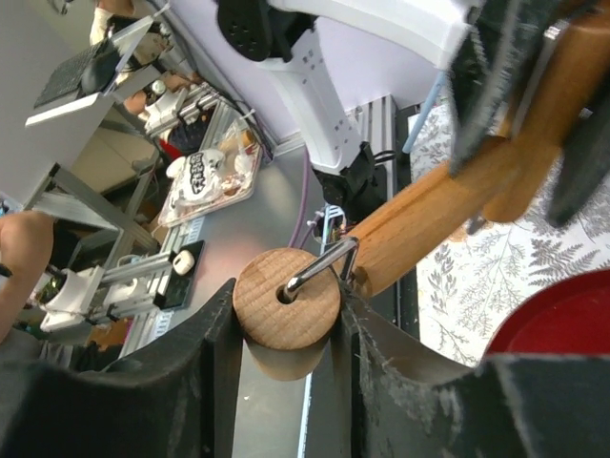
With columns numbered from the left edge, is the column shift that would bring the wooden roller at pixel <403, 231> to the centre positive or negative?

Negative.

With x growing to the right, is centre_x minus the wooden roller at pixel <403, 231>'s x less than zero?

Yes.

